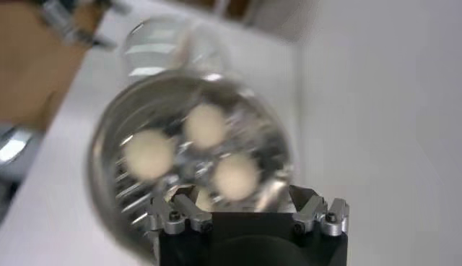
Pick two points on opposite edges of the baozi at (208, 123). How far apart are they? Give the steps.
True size ≈ 7.1 cm
Edges: (186, 136), (223, 115)
Apparent size = √((223 − 186)² + (136 − 115)²) = 43 px
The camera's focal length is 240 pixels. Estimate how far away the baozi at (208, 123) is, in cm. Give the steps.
Distance = focal length × true size ÷ apparent size = 240 × 7.1 ÷ 43 = 39.6 cm
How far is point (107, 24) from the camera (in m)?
0.64
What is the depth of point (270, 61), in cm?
77.9
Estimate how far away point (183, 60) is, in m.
0.67
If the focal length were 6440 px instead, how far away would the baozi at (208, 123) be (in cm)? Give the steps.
Distance = focal length × true size ÷ apparent size = 6440 × 7.1 ÷ 43 = 1063.3 cm
